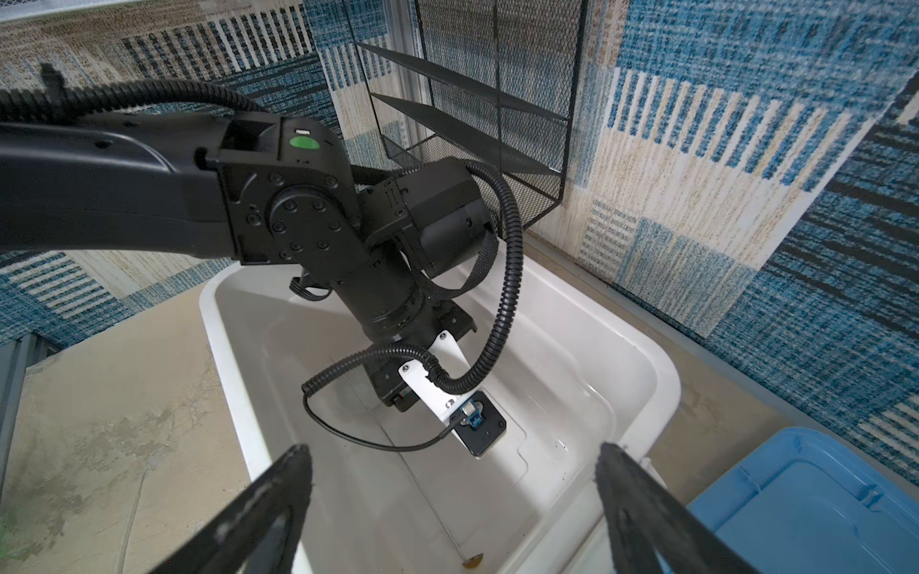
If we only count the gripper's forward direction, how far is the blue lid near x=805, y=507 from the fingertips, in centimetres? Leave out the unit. 10.5
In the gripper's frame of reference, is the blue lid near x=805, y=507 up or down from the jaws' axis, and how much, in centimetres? down: 20.6
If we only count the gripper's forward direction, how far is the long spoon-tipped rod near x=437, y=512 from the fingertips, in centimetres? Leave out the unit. 12.0
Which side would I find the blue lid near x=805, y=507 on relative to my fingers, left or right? right
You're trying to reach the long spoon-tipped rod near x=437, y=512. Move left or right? left
